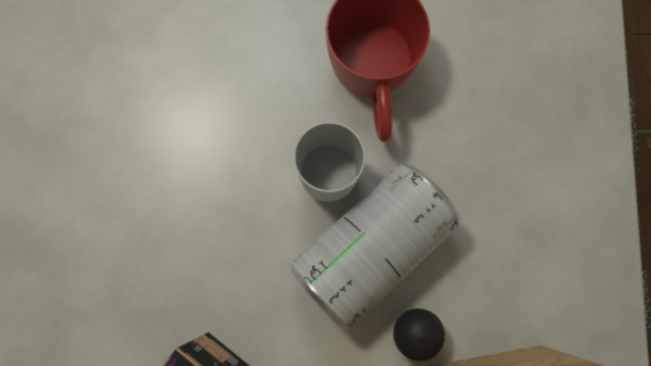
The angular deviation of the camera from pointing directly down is 9 degrees.
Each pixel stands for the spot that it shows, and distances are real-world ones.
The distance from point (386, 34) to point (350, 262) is 20.9 centimetres.
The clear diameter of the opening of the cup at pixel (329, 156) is 4.9 centimetres.
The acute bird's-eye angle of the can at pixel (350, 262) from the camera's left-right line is 43 degrees.
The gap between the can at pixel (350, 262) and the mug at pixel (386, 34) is 2.0 centimetres.
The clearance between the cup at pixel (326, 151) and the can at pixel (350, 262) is 1.1 centimetres.
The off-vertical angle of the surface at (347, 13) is 6 degrees.
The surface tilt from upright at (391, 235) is 87 degrees.
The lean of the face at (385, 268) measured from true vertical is 59 degrees.
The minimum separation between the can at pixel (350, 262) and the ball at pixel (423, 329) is 2.2 centimetres.
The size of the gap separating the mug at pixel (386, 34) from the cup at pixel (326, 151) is 2.0 centimetres.
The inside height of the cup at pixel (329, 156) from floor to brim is 6.5 centimetres.
